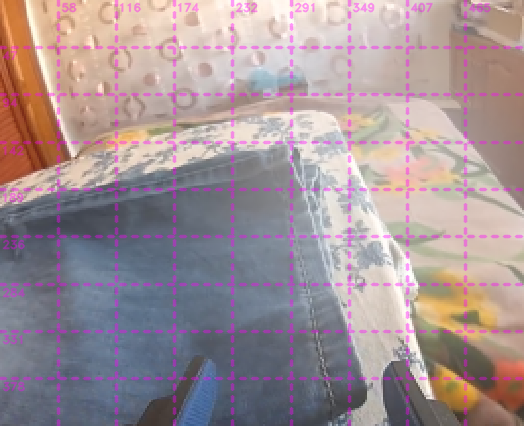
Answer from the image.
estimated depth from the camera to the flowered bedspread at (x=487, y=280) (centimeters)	49.4
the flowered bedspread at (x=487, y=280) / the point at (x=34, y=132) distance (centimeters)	160.3
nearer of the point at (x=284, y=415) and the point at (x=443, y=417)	point at (x=443, y=417)
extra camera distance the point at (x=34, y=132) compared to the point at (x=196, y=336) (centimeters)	112.7
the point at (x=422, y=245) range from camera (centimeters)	60.8
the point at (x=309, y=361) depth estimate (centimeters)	13.9
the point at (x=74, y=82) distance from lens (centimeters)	204.0
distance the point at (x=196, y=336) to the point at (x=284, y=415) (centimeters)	7.0
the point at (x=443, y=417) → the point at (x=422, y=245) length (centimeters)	58.7
